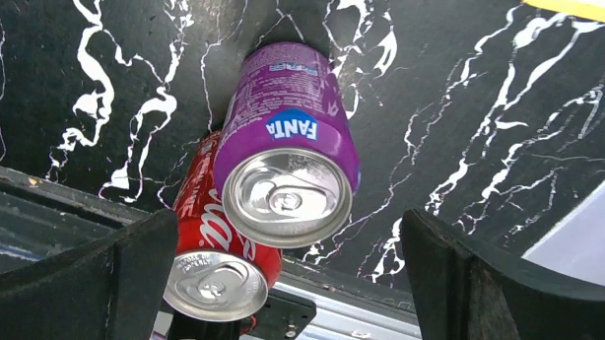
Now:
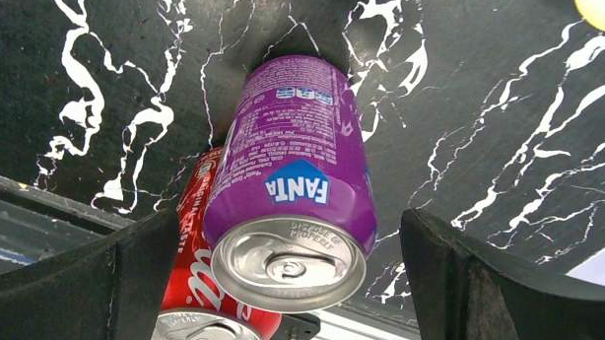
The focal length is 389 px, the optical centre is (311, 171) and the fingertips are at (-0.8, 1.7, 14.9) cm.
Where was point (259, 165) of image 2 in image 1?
[260, 113]
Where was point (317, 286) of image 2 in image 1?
[312, 220]
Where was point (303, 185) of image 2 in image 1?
[296, 125]
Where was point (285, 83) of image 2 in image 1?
[276, 60]
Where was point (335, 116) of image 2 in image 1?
[320, 86]
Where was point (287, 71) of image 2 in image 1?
[277, 52]
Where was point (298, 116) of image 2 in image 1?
[289, 81]
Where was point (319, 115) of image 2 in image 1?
[307, 81]
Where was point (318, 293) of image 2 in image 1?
[313, 228]
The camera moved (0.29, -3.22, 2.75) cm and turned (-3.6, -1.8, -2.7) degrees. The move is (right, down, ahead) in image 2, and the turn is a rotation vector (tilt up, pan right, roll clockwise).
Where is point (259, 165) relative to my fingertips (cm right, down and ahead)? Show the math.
Same point in image 1: (260, 113)
Lens distortion: small
Without the rotation = (260, 113) rotated by (3.6, 1.8, 2.7) degrees = (275, 86)
Parallax in y = 86 − 165 = -79 px
Pixels from centre = 86 − 171 = -85 px
Depth = (focal length × move down − pixels from centre × move ahead) / parallax = (389 × (-3.22) − (-85) × 2.75) / (-79) = (-1252.58 − (-233.75)) / (-79) = -1018.83 / (-79) = 12.9 cm
Right of the camera = (x − centre x) × depth / focal length = (259 − 311) × 12.9 / 389 = -1.7 cm
Down from the camera = (y − centre y) × depth / focal length = (165 − 171) × 12.9 / 389 = -0.2 cm
Offset = (right, down, depth) − fingertips = (-1.7, -0.2, 12.9) − (-0.8, 1.7, 14.9) = (-0.9, -1.9, -2.0) cm
Between the fingers? no
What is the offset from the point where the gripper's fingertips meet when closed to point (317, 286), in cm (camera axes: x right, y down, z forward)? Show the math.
Same point in image 1: (312, 220)
Lens distortion: small
Without the rotation = (312, 220) rotated by (3.6, 1.8, 2.7) degrees = (322, 196)
Parallax in y = 196 − 286 = -90 px
Pixels from centre = 196 − 171 = 25 px
Depth = (focal length × move down − pixels from centre × move ahead) / parallax = (389 × (-3.22) − 25 × 2.75) / (-90) = (-1252.58 − 68.75) / (-90) = -1321.33 / (-90) = 14.7 cm
Right of the camera = (x − centre x) × depth / focal length = (317 − 311) × 14.7 / 389 = 0.2 cm
Down from the camera = (y − centre y) × depth / focal length = (286 − 171) × 14.7 / 389 = 4.3 cm
Offset = (right, down, depth) − fingertips = (0.2, 4.3, 14.7) − (-0.8, 1.7, 14.9) = (1.0, 2.6, -0.2) cm
Between the fingers? maybe
